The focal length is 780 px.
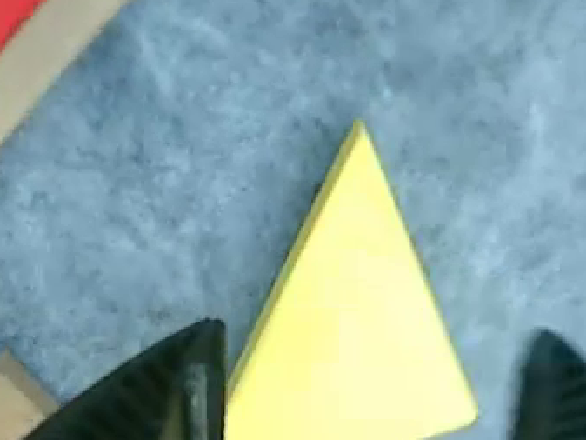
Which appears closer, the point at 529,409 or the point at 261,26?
the point at 529,409

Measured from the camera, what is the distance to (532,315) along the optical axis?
6.41 inches

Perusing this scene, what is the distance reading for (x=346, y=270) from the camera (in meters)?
0.150

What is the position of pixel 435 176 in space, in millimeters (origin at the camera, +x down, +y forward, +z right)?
(-8, 150, 27)

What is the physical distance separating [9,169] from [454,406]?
10.1 centimetres

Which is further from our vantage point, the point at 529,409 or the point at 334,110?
the point at 334,110

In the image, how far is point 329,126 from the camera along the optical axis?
0.479 feet

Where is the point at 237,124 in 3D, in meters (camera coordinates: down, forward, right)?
(-0.018, 0.146, -0.010)

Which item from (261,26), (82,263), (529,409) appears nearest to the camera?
(529,409)

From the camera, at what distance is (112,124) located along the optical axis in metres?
0.146

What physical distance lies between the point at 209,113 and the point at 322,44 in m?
0.025

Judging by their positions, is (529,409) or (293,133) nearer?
(529,409)

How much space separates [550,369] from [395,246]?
0.047 meters

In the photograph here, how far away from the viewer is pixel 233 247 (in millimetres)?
157

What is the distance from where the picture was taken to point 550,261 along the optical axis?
15.7 centimetres

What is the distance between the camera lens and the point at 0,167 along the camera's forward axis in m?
0.151

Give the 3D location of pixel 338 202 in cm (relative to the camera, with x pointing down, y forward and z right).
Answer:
(-0.3, 14.4, 0.8)

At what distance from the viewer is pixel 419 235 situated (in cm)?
15.5

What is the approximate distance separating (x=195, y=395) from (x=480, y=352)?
7.9cm

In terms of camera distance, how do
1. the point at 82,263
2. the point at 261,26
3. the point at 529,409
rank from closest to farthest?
the point at 529,409, the point at 261,26, the point at 82,263

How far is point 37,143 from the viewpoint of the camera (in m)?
0.148

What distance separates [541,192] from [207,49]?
0.225ft

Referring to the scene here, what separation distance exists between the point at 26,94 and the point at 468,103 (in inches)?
3.10
